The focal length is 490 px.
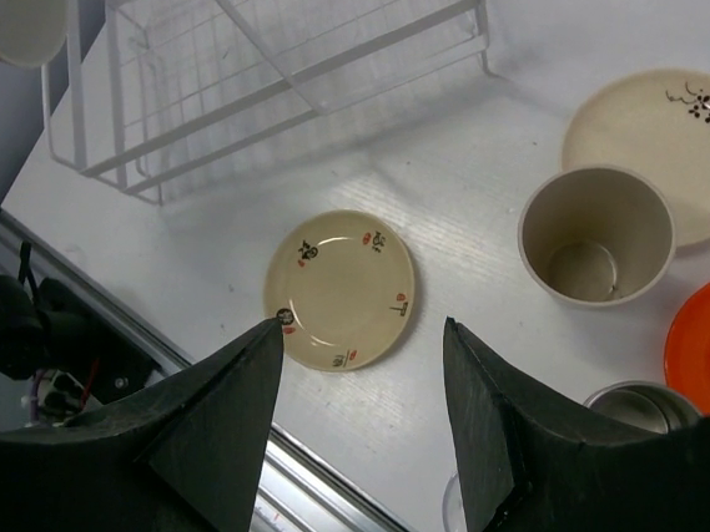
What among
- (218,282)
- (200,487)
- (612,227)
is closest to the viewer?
(200,487)

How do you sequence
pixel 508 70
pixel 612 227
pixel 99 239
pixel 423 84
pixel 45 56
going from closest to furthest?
pixel 612 227 → pixel 45 56 → pixel 508 70 → pixel 423 84 → pixel 99 239

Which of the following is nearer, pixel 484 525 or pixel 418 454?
pixel 484 525

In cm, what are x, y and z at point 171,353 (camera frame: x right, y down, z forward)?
(-19.6, 9.4, 53.4)

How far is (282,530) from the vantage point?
44.5 centimetres

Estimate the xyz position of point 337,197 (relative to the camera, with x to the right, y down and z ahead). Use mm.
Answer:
(-17, -69, 498)

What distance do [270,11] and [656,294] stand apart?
20.09 inches

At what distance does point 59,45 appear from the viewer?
0.391 meters

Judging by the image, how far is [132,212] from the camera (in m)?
0.596

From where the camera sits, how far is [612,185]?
301mm

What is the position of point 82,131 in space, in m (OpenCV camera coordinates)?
(-0.276, -0.137, 0.508)

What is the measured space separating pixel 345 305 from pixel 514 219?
17.4 centimetres

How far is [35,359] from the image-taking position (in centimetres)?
48.8

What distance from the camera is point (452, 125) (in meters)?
0.468

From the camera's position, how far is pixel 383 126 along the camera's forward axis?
49.5cm

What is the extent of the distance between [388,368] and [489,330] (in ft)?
0.316

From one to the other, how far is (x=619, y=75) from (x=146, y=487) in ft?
1.580

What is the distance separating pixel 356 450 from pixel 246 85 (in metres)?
0.416

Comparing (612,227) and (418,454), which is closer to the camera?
(612,227)

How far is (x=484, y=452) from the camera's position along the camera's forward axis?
3.39 inches

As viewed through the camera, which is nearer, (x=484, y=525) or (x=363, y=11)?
(x=484, y=525)

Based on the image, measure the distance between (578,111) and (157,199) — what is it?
459mm

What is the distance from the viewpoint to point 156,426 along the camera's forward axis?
0.072m
